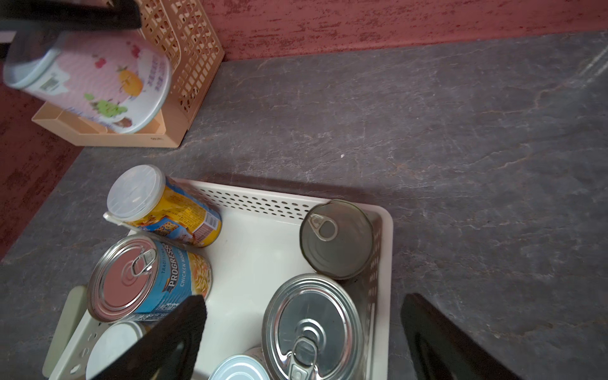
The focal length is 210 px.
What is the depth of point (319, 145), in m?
0.402
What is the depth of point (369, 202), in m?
0.334
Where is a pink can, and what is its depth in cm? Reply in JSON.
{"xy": [102, 74], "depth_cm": 13.9}
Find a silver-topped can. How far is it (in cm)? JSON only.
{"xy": [313, 338], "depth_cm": 17.9}
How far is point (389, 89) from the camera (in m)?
0.429
